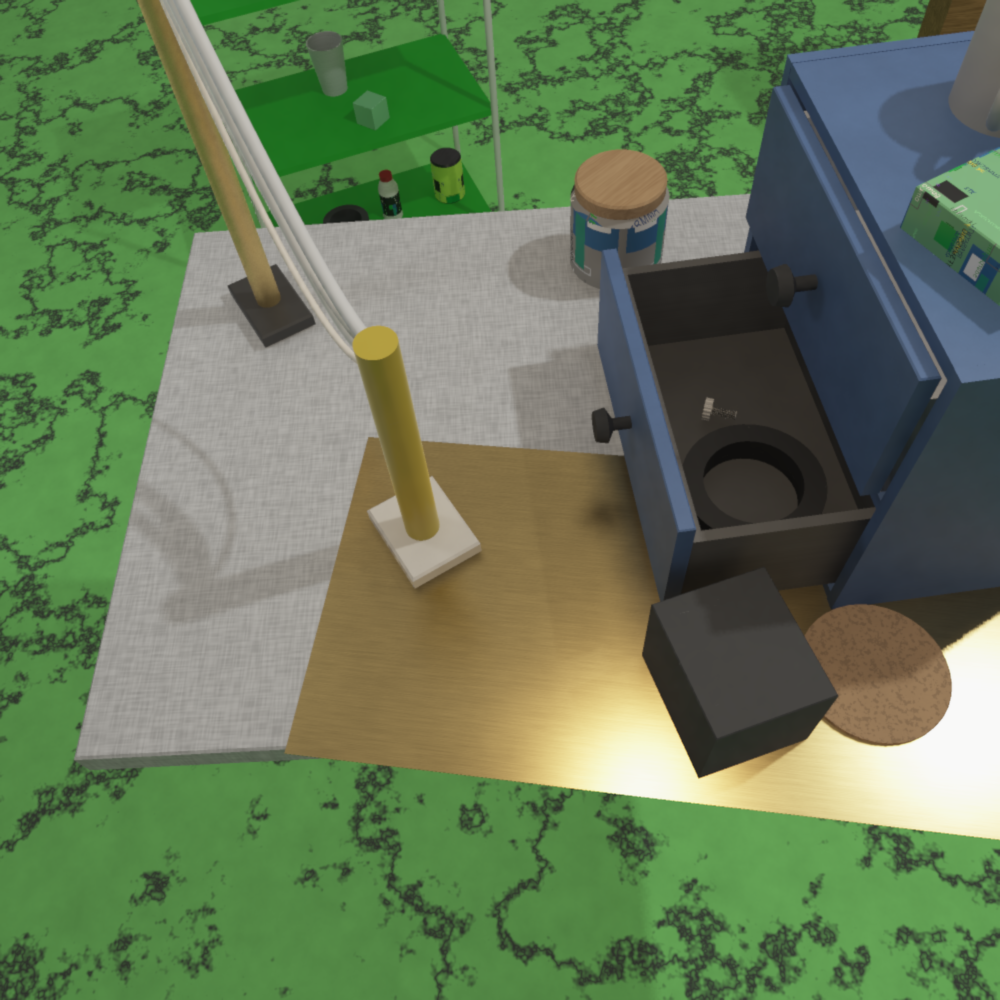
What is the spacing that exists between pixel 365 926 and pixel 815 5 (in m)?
2.66

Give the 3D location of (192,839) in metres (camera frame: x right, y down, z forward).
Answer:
(-0.485, 0.536, 1.402)

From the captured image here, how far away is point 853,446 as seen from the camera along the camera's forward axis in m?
0.55

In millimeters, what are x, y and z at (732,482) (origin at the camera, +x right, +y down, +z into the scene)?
(186, -14, 710)

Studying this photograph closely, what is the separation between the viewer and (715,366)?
0.78 m

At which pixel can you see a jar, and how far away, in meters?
[617,212], 0.771 meters

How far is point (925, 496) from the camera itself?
1.753ft

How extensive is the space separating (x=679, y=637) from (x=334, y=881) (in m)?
1.00

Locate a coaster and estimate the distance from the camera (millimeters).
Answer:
[881,674], 626 millimeters

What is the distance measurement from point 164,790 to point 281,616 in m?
0.93

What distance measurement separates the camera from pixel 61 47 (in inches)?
105.94

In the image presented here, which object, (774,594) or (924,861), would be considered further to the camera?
(924,861)

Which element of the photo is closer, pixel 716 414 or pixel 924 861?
pixel 716 414

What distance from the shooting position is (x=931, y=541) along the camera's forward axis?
23.05 inches

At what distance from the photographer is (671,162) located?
222.8 centimetres

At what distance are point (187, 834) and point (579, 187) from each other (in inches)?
45.84

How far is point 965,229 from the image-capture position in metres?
0.47

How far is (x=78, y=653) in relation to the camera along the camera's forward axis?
5.216ft

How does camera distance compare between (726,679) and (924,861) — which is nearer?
(726,679)
